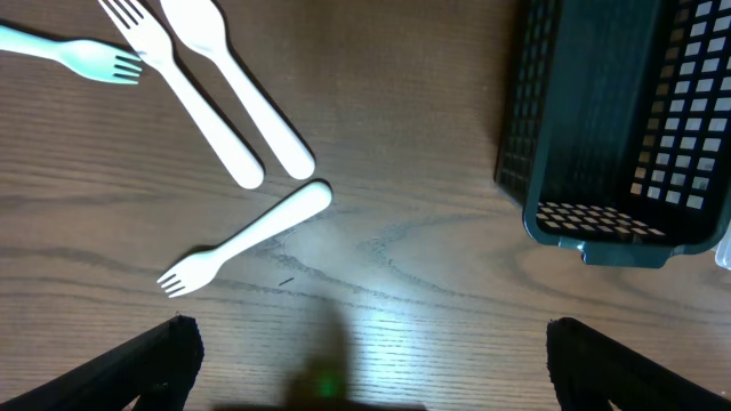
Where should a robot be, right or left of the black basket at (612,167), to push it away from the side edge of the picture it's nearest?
right
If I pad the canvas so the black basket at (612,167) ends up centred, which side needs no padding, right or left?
left
